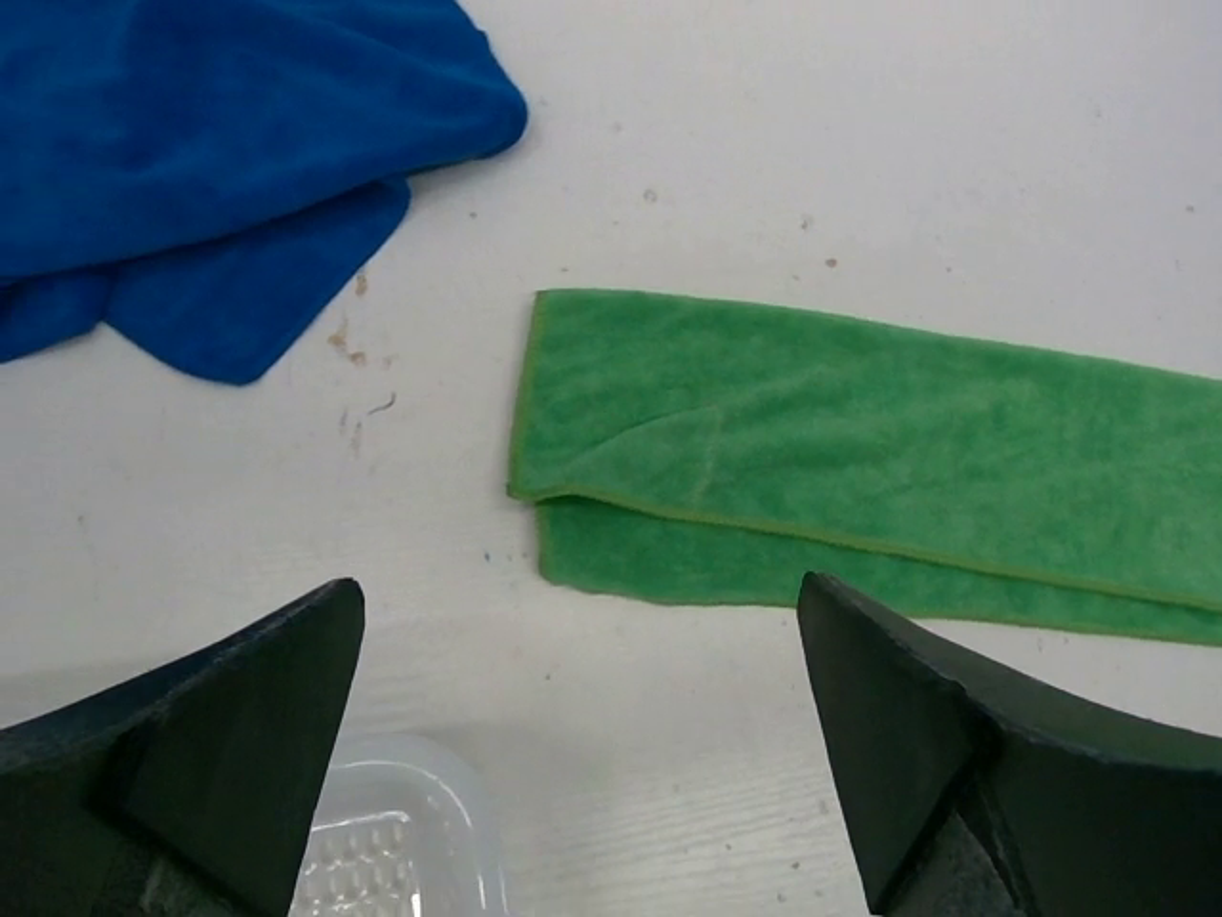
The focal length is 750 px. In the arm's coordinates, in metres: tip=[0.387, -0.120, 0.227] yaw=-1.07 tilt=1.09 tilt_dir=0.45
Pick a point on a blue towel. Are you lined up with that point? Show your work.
Blue towel: pixel (205, 157)
Where the gripper would land if lowered straight down: (548, 624)
Offset right in the picture ≈ -0.169 m
Offset up in the picture ≈ 0.212 m
Picture right, in the arm's axes = (cos(yaw), sin(yaw)) = (cos(-1.07), sin(-1.07)) = (0.480, -0.877)
Picture up, in the arm's axes = (-sin(yaw), cos(yaw)) = (0.877, 0.480)
Move = offset right * picture right + offset up * picture up = -0.169 * (0.480, -0.877) + 0.212 * (0.877, 0.480) = (0.105, 0.250) m
Target = tip + move = (0.387, -0.120) + (0.105, 0.250) = (0.492, 0.130) m
Length of the move = sqrt(0.105^2 + 0.250^2) = 0.271 m
Lined up (within 0.02 m)? 0.271 >= 0.02, so no
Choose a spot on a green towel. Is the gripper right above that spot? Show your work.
Green towel: pixel (715, 449)
Where the gripper would land if lowered straight down: (548, 624)
Offset right in the picture ≈ 0.082 m
Offset up in the picture ≈ 0.086 m
Picture right, in the arm's axes = (cos(yaw), sin(yaw)) = (cos(-1.07), sin(-1.07)) = (0.480, -0.877)
Picture up, in the arm's axes = (-sin(yaw), cos(yaw)) = (0.877, 0.480)
Move = offset right * picture right + offset up * picture up = 0.082 * (0.480, -0.877) + 0.086 * (0.877, 0.480) = (0.115, -0.031) m
Target = tip + move = (0.387, -0.120) + (0.115, -0.031) = (0.502, -0.151) m
Length of the move = sqrt(0.115^2 + (-0.031)^2) = 0.119 m
Lined up (within 0.02 m)? 0.119 >= 0.02, so no
